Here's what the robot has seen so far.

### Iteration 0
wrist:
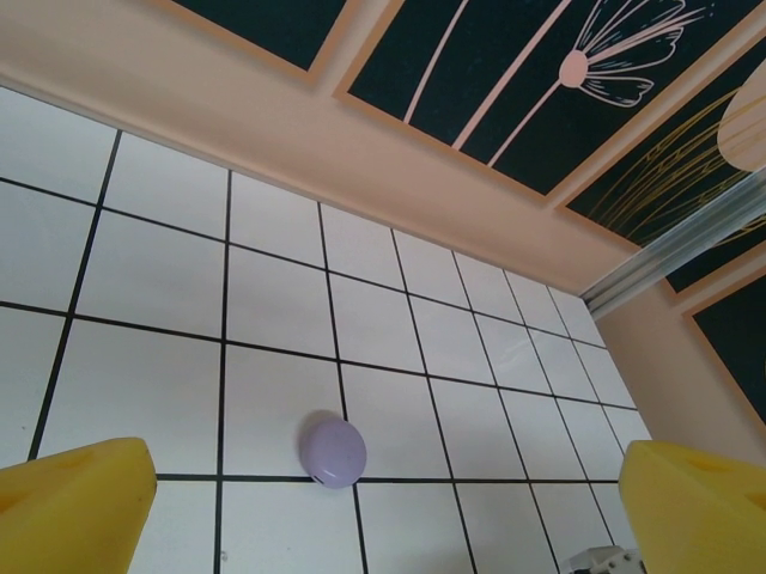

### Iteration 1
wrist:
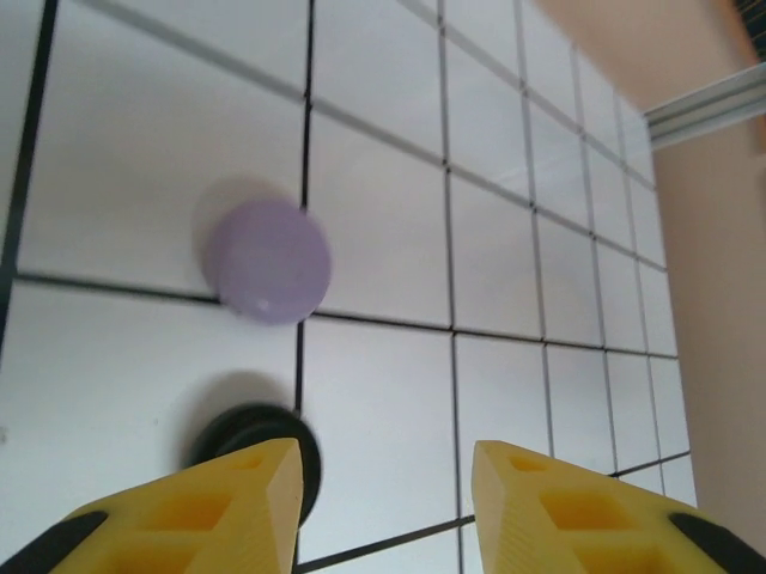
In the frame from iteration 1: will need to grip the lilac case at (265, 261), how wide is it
Probably around 1.9in.
